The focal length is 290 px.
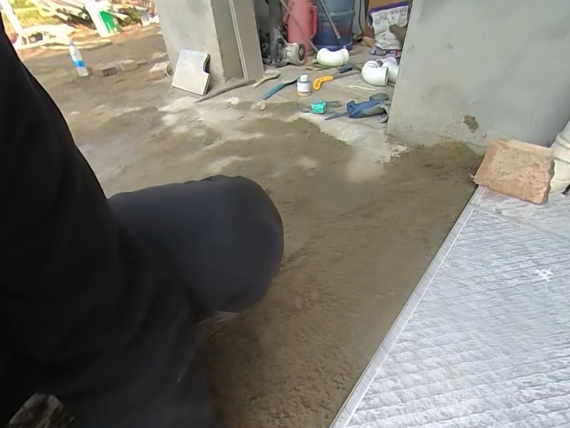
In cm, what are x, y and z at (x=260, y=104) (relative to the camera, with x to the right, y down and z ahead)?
(-11.5, -51.7, 134.9)

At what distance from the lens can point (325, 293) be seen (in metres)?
0.543

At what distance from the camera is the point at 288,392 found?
1.385 ft

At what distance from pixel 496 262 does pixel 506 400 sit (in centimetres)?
25.3

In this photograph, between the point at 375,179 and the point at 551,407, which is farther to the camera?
the point at 375,179

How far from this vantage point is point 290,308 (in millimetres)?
515

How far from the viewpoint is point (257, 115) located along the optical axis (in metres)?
1.284

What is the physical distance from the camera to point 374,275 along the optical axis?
558mm

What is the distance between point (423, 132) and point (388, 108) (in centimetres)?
19.3

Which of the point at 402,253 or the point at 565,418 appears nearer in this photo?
the point at 565,418

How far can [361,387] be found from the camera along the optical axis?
41.0 centimetres

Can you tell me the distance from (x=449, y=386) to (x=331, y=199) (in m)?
0.534

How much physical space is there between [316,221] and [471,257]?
35.0cm

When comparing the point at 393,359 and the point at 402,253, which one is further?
the point at 402,253

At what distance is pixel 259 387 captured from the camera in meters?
0.442

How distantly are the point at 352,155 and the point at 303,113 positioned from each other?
33.9 cm

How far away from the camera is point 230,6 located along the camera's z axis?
4.142ft

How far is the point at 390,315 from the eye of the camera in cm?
49.7

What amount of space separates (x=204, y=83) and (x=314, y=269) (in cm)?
128.6

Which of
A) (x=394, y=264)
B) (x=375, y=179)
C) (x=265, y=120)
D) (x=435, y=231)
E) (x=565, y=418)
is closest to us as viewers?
(x=565, y=418)

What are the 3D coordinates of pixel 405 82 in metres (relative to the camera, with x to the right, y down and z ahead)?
(0.401, -0.436, 0.948)

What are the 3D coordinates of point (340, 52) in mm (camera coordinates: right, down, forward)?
(306, -895, 1582)

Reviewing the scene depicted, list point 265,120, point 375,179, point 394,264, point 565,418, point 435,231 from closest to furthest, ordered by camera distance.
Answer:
point 565,418 → point 394,264 → point 435,231 → point 375,179 → point 265,120
